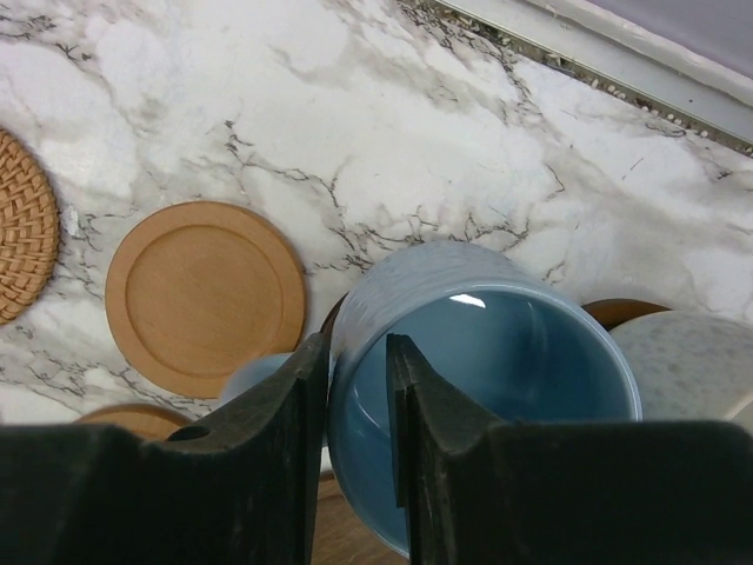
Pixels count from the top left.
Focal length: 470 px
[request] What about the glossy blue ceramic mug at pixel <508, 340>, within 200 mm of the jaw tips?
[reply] yes
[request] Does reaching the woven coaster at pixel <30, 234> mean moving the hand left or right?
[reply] Left, no doubt.
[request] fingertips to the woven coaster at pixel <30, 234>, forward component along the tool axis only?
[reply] About 2.6 in, forward only.
